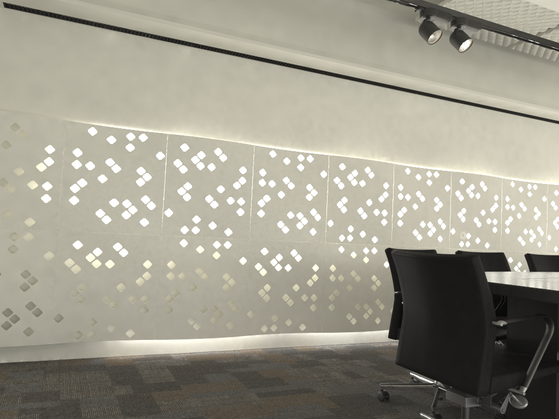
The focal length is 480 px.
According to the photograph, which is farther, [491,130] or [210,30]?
[491,130]

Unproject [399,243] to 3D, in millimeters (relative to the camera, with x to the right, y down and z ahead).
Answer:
(945, 269, 3819)

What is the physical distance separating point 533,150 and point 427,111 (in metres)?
1.30

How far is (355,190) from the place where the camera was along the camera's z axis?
3668 millimetres

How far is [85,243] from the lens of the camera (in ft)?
9.39

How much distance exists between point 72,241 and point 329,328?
1856 mm

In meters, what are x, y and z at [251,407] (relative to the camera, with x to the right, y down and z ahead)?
(-0.13, 0.90, 2.21)

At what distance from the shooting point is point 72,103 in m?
2.92

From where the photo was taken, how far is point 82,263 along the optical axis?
2856mm

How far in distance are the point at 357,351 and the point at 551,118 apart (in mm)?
2951

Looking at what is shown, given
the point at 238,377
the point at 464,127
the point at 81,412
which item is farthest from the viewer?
the point at 464,127

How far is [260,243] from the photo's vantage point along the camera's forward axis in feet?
10.9

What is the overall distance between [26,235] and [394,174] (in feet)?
8.60

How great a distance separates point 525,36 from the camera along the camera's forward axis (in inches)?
116

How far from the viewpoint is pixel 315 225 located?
3512 millimetres

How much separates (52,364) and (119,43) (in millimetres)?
1966

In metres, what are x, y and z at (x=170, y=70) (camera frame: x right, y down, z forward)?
(-0.72, -0.92, 3.18)

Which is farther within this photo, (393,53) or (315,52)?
(393,53)

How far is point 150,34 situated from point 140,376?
2057 mm

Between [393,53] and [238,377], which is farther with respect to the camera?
[393,53]

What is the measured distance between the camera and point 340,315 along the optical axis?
3571 mm

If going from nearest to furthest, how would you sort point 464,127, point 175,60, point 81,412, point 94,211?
point 81,412 → point 94,211 → point 175,60 → point 464,127

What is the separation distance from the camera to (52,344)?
284cm
